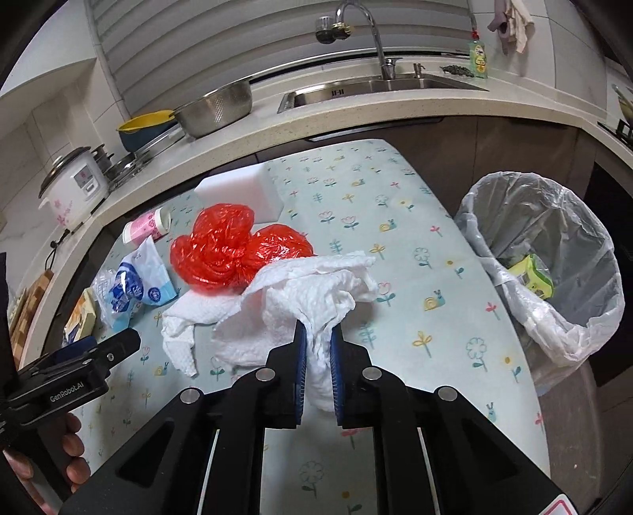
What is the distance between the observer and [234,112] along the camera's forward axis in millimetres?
545

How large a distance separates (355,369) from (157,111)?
124.9cm

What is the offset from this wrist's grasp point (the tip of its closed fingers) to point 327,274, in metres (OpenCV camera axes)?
(0.004, -0.032, 0.002)

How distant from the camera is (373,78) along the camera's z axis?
714mm

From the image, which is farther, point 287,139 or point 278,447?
point 287,139

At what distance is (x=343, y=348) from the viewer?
9.4 cm

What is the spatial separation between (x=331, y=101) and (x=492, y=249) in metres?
0.436

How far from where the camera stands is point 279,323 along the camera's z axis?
0.129 m

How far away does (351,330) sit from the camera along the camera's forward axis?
0.177 metres

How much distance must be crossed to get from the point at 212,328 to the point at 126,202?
50.9 cm

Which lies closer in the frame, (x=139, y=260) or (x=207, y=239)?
(x=207, y=239)

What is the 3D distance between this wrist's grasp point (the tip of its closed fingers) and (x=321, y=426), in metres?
0.067

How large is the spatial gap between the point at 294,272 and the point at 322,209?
173 mm

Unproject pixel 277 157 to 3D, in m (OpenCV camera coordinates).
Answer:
(-0.083, -0.219, 0.456)

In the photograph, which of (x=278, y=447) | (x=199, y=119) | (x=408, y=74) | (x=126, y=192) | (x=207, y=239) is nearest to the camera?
(x=278, y=447)

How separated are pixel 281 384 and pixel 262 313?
6.5 cm

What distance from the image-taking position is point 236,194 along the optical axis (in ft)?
0.888

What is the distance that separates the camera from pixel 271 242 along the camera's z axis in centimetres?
18.1

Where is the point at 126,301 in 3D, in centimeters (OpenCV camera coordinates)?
(-22.4, 4.1, 21.9)

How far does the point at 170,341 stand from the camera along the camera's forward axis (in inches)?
7.91

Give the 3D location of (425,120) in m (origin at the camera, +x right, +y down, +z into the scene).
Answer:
(0.218, -0.297, 0.400)

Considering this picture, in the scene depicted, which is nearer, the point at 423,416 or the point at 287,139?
the point at 423,416

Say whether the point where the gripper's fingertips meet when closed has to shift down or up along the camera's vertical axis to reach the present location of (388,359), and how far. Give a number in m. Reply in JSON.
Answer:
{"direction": "down", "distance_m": 0.027}

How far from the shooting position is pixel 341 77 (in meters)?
0.747

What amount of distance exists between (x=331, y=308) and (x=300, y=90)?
922 mm

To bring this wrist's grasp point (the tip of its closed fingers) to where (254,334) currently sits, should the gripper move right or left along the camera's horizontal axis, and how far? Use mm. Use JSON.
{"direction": "left", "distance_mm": 42}

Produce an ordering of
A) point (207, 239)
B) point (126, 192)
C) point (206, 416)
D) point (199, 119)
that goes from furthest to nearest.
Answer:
point (199, 119), point (126, 192), point (207, 239), point (206, 416)
